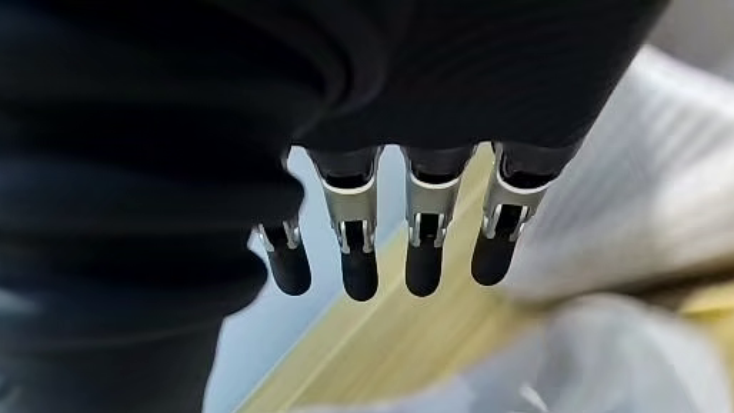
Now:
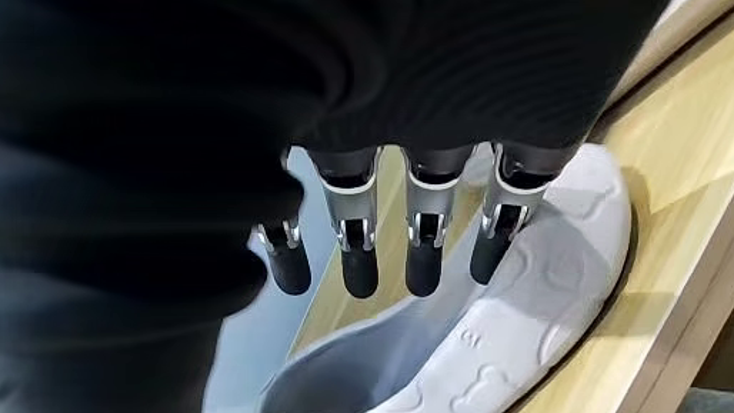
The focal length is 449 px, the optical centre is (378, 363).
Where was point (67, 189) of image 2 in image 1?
on the gripper
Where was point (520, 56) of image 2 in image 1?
on the gripper
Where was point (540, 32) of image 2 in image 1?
on the gripper
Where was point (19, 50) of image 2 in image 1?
on the gripper
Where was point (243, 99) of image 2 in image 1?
on the gripper
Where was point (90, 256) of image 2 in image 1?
on the gripper
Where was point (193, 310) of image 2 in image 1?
on the gripper
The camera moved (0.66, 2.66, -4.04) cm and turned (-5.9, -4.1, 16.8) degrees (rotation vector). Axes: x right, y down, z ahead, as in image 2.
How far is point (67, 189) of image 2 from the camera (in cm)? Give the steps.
In image 1: it moves with the camera, so can't triangulate
Depth by eye ≈ 4.3 cm
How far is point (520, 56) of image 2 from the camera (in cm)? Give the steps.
In image 1: it moves with the camera, so can't triangulate
Depth by eye ≈ 6.0 cm
